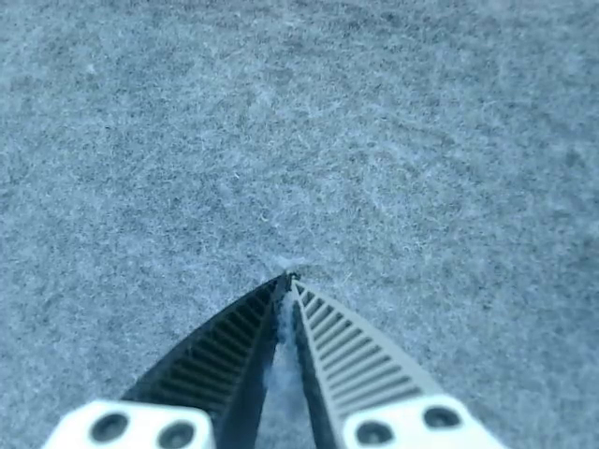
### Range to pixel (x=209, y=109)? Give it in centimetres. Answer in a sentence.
Pixel (x=209, y=109) has a depth from the camera of 17.8 centimetres.

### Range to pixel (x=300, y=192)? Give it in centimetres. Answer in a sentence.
The camera sees pixel (x=300, y=192) at a depth of 16.7 centimetres.

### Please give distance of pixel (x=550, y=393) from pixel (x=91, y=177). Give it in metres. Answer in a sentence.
Measured point to point, pixel (x=550, y=393) and pixel (x=91, y=177) are 0.198 metres apart.

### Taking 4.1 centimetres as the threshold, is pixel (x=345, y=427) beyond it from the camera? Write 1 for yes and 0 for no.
1

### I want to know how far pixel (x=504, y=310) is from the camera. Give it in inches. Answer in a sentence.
In camera coordinates, pixel (x=504, y=310) has a depth of 5.8 inches.

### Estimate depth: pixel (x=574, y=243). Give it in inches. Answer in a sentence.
The distance from the camera to pixel (x=574, y=243) is 5.7 inches.

